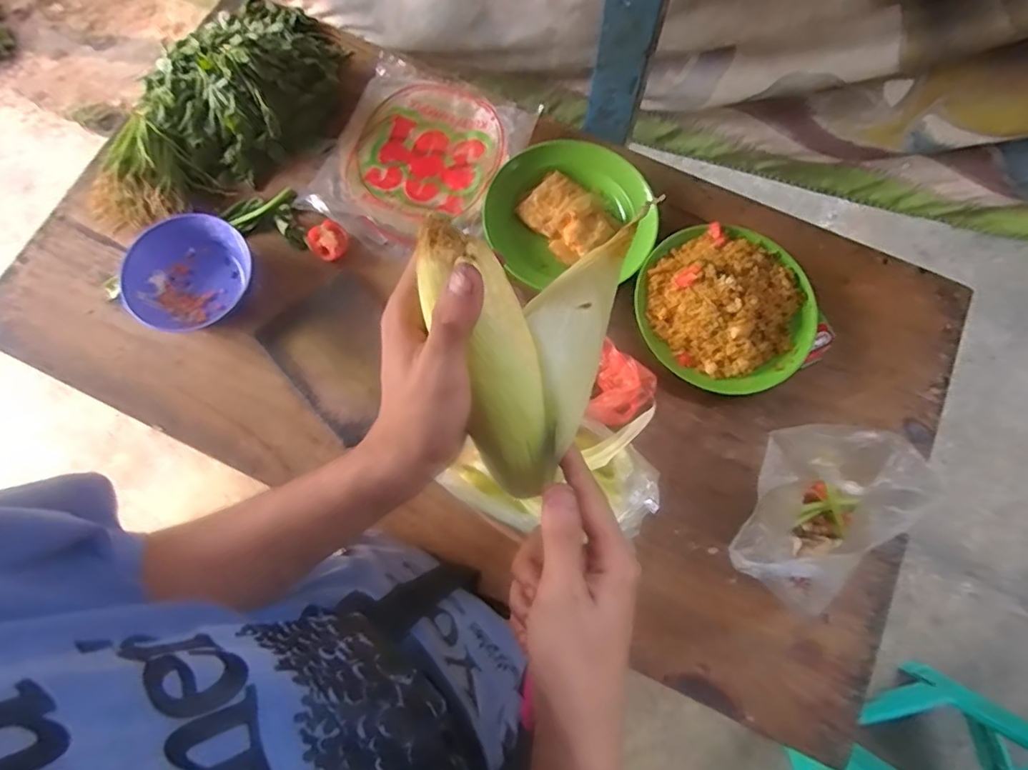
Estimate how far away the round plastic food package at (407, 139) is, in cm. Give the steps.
Edge pixels: (464, 83), (374, 247)
Physical size ≈ 23.9 cm
Size in pixels = √((464 - 374)² + (247 - 83)²) = 187 px
Focal length ≈ 570 px
Distance from the camera = focal length × physical size / size in pixels = 570 × 23.9 / 187 = 72.9 cm
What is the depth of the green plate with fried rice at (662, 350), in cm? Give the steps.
Edge pixels: (634, 314), (820, 314)
Physical size ≈ 21.9 cm
Size in pixels = 820 - 634 = 186 px
Distance from the camera = focal length × physical size / size in pixels = 570 × 21.9 / 186 = 67.1 cm
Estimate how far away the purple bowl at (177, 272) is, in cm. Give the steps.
Edge pixels: (119, 272), (252, 272)
Physical size ≈ 15.7 cm
Size in pixels = 252 - 119 = 133 px
Distance from the camera = focal length × physical size / size in pixels = 570 × 15.7 / 133 = 67.3 cm
